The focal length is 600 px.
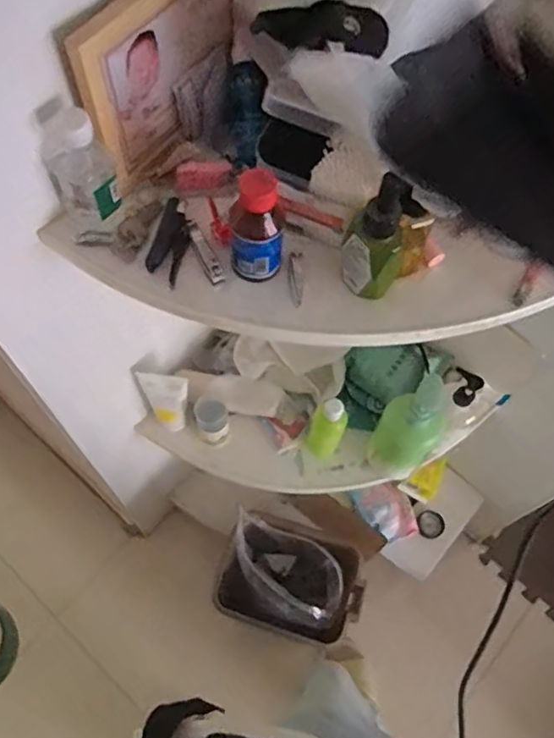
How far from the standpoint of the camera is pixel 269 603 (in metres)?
1.088

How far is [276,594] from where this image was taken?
1.094m

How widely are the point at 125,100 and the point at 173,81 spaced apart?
0.206ft

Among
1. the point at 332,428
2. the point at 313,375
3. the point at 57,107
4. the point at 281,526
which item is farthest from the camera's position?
the point at 281,526

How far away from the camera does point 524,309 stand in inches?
21.10

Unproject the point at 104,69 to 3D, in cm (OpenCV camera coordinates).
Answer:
(-13.3, -22.8, 46.9)

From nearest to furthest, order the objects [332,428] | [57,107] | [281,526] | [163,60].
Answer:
1. [57,107]
2. [163,60]
3. [332,428]
4. [281,526]

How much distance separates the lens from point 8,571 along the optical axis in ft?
4.724

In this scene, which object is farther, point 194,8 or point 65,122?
point 194,8

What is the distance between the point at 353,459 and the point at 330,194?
0.545 meters

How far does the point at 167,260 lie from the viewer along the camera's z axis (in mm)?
535

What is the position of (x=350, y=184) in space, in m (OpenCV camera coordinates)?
(0.059, -0.148, 0.498)

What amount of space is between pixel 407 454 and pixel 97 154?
1.842 ft

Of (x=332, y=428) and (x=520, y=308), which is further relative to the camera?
(x=332, y=428)

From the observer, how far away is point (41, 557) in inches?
56.68

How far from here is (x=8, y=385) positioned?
1.626 m

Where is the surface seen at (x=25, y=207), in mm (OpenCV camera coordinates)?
(-302, -193, 719)

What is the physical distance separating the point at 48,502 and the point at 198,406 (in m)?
0.830

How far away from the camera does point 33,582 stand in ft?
4.650

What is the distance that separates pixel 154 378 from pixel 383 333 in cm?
42.8

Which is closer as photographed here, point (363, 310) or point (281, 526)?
point (363, 310)

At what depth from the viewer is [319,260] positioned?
546 millimetres

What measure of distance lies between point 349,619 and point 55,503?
2.720 ft
